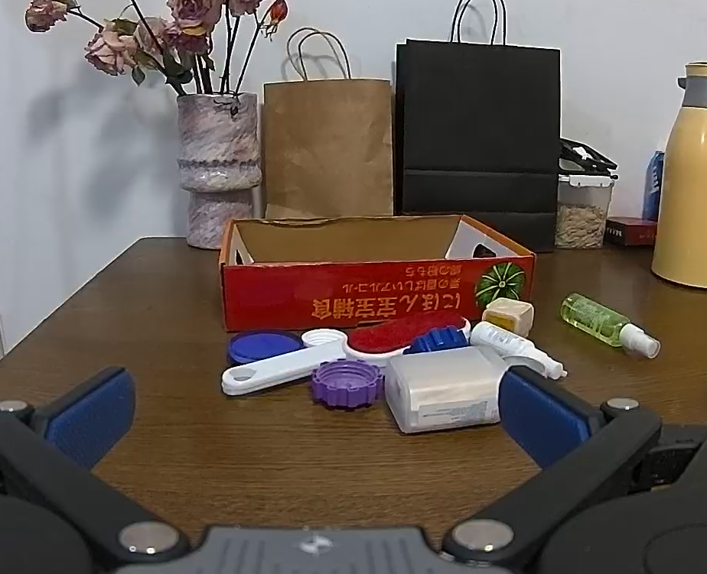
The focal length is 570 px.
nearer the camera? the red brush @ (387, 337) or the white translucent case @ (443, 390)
the white translucent case
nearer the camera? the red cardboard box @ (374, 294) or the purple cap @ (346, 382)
the purple cap
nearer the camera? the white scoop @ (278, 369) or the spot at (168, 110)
the white scoop @ (278, 369)
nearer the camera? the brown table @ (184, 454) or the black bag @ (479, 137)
the brown table
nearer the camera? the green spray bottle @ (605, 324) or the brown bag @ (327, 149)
the green spray bottle
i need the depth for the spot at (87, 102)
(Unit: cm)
about 89.4 cm
